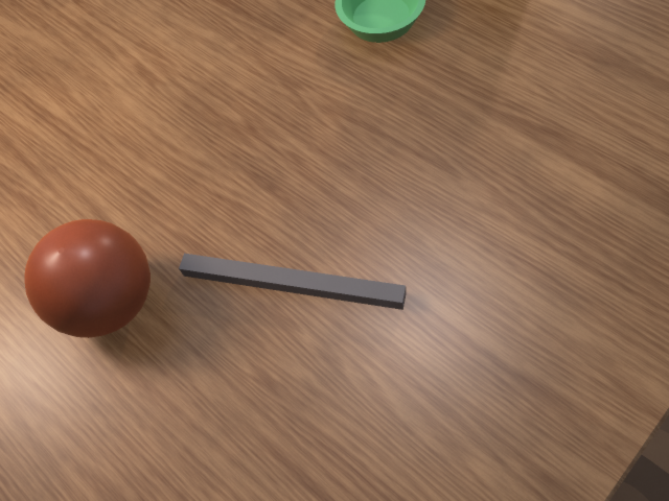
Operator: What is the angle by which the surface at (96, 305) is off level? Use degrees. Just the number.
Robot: 62
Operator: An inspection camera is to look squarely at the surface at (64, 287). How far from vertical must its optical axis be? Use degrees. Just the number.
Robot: 36
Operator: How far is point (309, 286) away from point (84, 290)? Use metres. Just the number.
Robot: 0.12
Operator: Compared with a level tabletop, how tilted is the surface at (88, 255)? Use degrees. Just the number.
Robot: 23
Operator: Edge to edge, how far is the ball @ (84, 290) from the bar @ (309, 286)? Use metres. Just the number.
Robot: 0.02
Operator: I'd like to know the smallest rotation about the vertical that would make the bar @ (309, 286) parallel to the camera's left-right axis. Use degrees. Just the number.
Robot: 13
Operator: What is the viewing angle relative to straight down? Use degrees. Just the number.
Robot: 29
